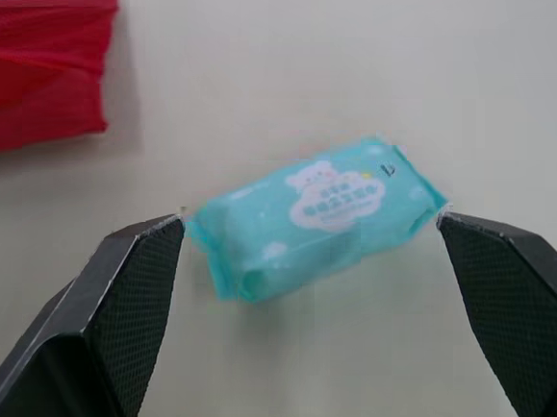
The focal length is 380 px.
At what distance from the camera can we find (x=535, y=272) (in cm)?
6.6

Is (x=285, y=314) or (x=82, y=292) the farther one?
(x=285, y=314)

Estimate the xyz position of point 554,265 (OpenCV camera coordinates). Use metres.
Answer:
(0.050, 0.010, 0.068)

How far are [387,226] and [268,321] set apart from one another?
0.055 meters

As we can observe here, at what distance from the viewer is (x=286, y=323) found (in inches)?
5.22

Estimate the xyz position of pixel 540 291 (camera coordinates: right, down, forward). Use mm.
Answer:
(45, 14, 64)

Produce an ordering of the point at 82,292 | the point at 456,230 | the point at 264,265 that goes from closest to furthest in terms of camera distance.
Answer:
the point at 82,292, the point at 456,230, the point at 264,265

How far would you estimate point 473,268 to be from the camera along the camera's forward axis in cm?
8.7

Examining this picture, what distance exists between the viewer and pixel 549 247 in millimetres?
73

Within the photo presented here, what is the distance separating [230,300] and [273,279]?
0.062 ft

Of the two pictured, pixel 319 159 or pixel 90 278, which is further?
pixel 319 159

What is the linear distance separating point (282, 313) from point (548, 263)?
0.086 m

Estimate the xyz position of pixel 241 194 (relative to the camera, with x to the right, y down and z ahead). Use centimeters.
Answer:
(-1.4, -0.6, 14.6)

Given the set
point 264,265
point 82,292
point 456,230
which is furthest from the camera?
point 264,265

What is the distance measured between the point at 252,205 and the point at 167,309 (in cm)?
6.4

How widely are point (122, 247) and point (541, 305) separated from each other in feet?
0.247

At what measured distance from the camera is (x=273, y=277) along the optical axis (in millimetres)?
131

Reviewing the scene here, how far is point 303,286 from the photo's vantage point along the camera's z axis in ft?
0.458

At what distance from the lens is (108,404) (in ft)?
0.200

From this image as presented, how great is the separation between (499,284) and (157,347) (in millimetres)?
72

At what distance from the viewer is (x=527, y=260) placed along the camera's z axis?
0.069 meters

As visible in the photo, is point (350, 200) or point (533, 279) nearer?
point (533, 279)

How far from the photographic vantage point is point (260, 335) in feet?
0.426
